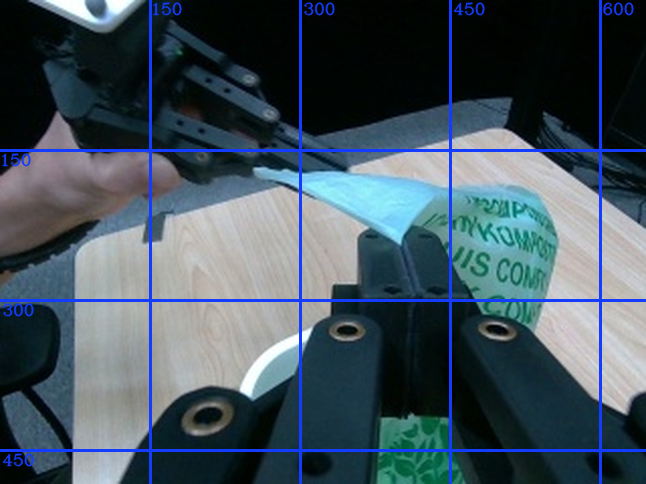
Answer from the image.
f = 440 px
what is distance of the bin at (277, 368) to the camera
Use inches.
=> The estimated depth of the bin at (277, 368) from the camera is 8.5in.
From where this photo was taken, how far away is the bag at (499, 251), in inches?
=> The distance between the lens and the bag at (499, 251) is 5.2in.
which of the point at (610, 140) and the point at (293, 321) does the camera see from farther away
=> Of the point at (610, 140) and the point at (293, 321), the one sitting further away is the point at (610, 140).
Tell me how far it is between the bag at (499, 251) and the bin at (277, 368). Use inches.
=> The segment joining the bag at (499, 251) and the bin at (277, 368) has a length of 5.0in.
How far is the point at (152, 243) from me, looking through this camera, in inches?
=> The depth at the point at (152, 243) is 20.2in.
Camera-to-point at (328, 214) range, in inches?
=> From the viewpoint of this photo, the point at (328, 214) is 20.7in away.
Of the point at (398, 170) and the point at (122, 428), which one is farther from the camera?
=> Checking the point at (122, 428) against the point at (398, 170), the farther from the camera turns out to be the point at (398, 170).
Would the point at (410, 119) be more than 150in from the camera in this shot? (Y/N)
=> N
